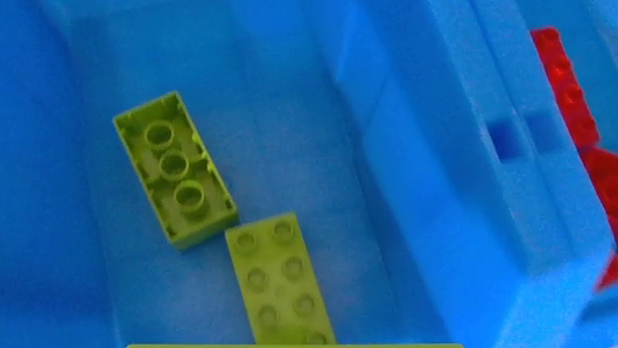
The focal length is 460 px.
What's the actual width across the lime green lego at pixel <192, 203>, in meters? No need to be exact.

0.03 meters

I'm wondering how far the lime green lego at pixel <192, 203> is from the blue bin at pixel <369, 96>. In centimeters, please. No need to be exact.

9 centimeters

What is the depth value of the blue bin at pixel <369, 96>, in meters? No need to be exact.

0.19 meters

